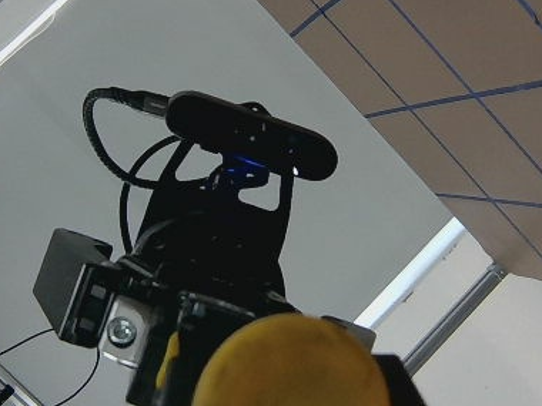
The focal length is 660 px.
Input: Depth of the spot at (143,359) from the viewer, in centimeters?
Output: Somewhere near 21.2 centimeters.
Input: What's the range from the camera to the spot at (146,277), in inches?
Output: 9.8 inches.
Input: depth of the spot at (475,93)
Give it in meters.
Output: 0.989 meters, roughly.
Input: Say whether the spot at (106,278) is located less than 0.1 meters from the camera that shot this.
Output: No
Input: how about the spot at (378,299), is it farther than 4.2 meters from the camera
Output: No
